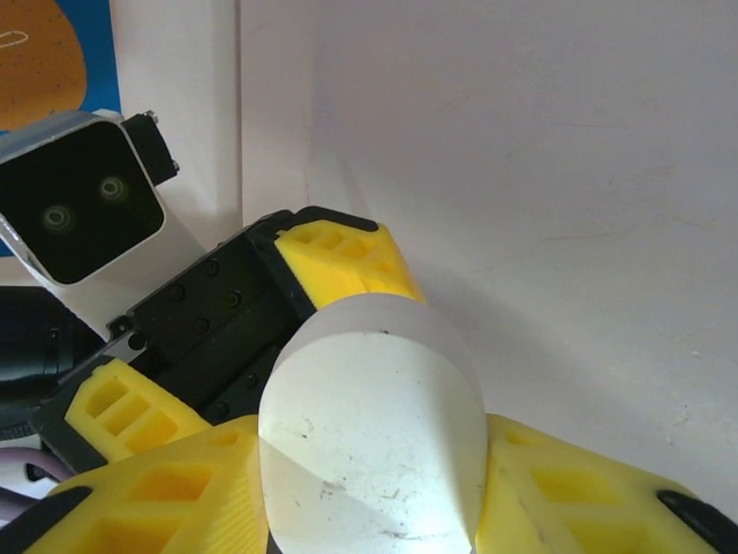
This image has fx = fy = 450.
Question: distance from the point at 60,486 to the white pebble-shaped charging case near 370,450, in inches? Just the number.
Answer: 1.8

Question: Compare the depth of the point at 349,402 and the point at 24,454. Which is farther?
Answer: point at 24,454

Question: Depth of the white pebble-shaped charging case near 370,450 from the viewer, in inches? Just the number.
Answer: 2.9

